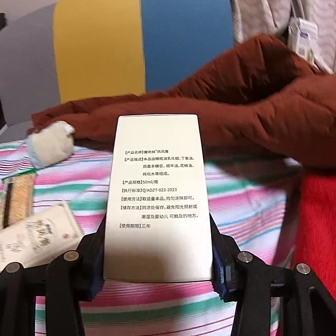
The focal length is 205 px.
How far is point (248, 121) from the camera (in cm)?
20.7
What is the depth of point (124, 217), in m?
0.09
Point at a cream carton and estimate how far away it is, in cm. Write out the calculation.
Position in the image: (158, 190)
Endpoints: (108, 198), (207, 198)
Apparent size = 207 - 108 = 99 px
Physical size ≈ 4.8 cm
Distance = focal length · physical size / apparent size = 205 · 4.8 / 99 = 9.9 cm
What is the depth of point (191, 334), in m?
0.13
